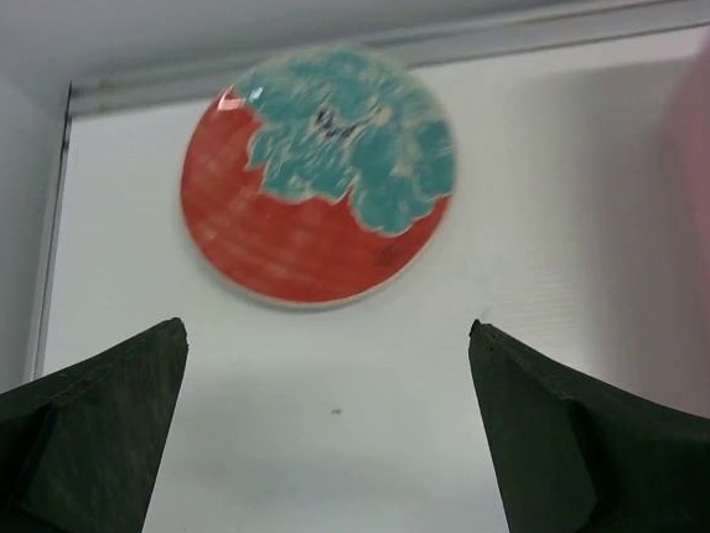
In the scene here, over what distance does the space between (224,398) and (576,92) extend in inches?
14.21

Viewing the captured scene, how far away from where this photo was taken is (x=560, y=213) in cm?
35.9

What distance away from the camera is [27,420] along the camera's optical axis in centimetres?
7.4

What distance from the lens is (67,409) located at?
84mm

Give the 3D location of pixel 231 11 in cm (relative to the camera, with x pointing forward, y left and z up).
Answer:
(42.8, 11.0, 22.5)

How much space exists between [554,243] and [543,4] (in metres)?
0.226

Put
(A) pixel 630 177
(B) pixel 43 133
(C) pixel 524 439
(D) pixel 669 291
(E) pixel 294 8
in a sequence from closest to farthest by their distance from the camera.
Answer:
(C) pixel 524 439
(D) pixel 669 291
(A) pixel 630 177
(E) pixel 294 8
(B) pixel 43 133

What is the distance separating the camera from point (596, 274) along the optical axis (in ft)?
1.126

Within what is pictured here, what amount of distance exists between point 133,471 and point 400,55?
408 mm

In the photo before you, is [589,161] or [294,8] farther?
[294,8]

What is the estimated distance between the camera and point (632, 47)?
0.389m

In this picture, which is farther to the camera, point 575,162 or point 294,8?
point 294,8

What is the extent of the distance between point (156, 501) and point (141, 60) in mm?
398

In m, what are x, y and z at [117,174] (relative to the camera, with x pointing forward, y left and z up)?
(0.428, 0.212, 0.082)

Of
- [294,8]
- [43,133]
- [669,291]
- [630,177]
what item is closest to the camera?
[669,291]

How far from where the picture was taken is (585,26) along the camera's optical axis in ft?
1.339

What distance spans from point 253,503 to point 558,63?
0.409 metres

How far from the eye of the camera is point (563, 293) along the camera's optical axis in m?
0.343

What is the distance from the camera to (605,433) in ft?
0.239

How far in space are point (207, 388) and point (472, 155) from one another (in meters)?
0.271

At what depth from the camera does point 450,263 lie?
36.1 centimetres

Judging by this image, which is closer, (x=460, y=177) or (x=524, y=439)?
(x=524, y=439)

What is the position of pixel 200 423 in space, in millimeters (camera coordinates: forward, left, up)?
(354, 114, -116)
